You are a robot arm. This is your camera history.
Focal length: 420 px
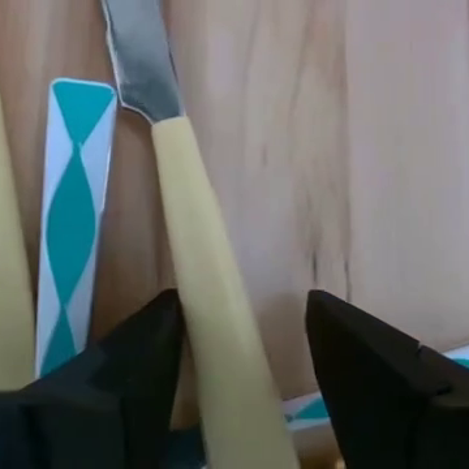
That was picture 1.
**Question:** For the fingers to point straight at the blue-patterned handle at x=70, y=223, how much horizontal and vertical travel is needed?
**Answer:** Shift it 4.1cm left and 2.6cm up.

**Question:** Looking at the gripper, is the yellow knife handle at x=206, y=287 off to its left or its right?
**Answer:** Left, judging by the image.

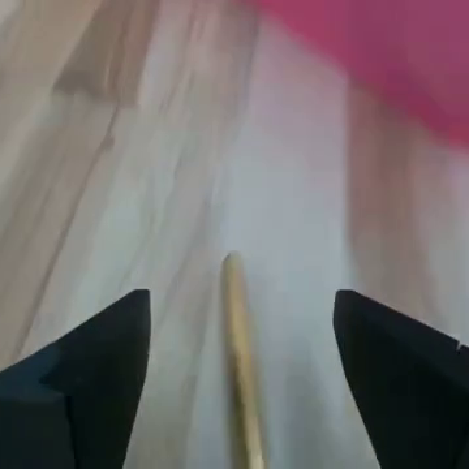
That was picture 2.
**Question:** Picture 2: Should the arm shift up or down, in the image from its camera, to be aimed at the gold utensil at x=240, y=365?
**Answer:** Down in the wrist-cam view.

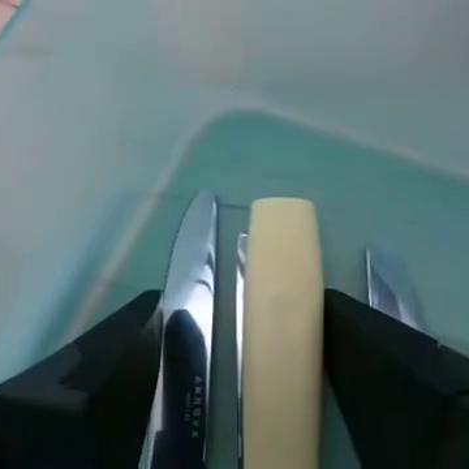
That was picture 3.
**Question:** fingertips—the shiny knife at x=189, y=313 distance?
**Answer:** About 1.5cm.

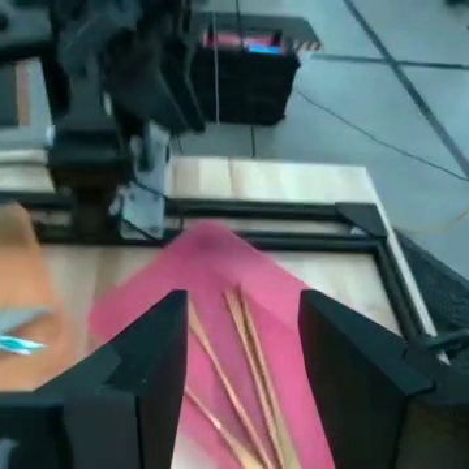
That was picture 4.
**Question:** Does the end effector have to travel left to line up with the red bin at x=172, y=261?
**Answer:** yes

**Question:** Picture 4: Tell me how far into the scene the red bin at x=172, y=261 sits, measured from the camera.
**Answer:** 49.0cm or so.

